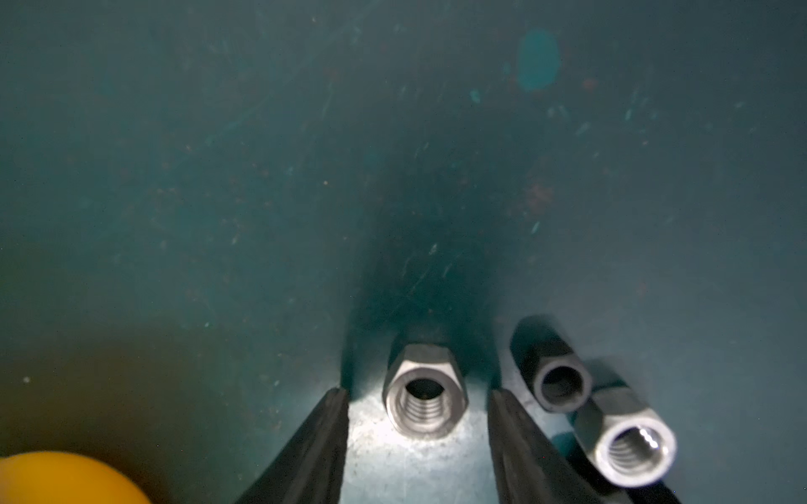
### If image x increased to the left instead, would the x of the grey nut seen at (553, 370) minus the x of the larger silver nut seen at (421, 397) be positive or negative?
Negative.

### If the left and right halves of the photo were swapped, would the grey nut seen at (553, 370) end up in the right half?
No.

